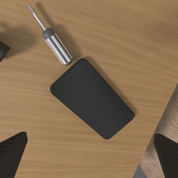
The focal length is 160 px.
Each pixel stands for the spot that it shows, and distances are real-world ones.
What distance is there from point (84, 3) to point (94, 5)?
14 millimetres

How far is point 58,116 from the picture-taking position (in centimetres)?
28.7

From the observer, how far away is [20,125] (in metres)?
0.277

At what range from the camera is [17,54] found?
234 mm

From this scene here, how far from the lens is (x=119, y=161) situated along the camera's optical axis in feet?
1.203

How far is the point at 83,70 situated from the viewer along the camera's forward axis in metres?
0.256

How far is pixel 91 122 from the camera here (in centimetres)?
29.8

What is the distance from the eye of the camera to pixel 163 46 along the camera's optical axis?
28.2 centimetres

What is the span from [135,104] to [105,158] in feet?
0.444

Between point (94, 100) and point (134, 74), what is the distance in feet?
0.278

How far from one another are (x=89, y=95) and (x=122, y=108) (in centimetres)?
7.0

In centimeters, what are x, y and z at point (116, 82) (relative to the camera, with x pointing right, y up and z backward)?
(4.8, 1.1, -28.8)

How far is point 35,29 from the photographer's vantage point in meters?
0.227

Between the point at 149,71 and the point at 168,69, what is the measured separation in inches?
1.61

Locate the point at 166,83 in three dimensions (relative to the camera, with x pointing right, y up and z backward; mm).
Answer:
(150, 10, -314)

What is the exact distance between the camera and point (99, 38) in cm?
25.1

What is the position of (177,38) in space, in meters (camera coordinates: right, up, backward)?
(0.153, 0.087, -0.282)
